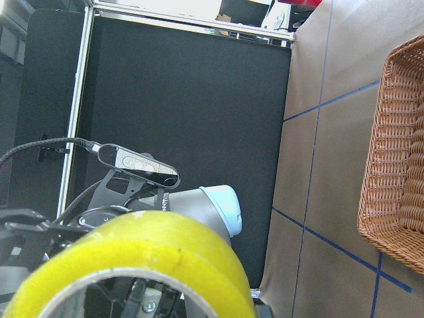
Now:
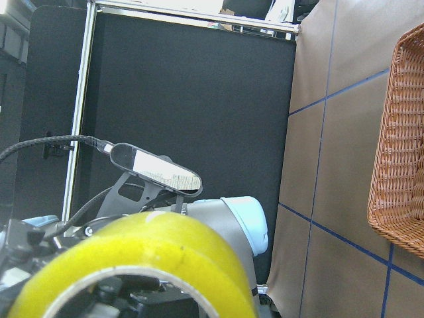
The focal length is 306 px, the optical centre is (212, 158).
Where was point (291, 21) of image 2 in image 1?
[286, 28]
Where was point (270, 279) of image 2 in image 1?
[263, 284]
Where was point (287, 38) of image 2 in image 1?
[283, 45]
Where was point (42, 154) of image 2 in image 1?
[37, 157]
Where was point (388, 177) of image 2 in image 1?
[377, 186]
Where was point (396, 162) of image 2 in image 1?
[385, 172]
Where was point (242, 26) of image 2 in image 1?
[238, 32]
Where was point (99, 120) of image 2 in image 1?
[95, 123]
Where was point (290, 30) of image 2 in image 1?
[285, 37]
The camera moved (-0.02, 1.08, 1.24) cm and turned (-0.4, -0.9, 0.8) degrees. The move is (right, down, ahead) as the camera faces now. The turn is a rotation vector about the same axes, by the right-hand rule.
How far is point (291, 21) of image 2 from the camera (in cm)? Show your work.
In image 1: (286, 28)
Lens distortion: small
With the camera's turn undone = (286, 28) rotated by (0.4, 0.9, -0.8) degrees = (289, 24)
Parallax in y = 24 - 21 = 3 px, too small to triangulate
Estimated depth: about 182.0 cm
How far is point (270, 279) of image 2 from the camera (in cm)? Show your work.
In image 1: (263, 284)
Lens distortion: small
With the camera's turn undone = (263, 284) rotated by (0.4, 0.9, -0.8) degrees = (270, 281)
Parallax in y = 281 - 279 = 2 px, too small to triangulate
Estimated depth: about 135.1 cm
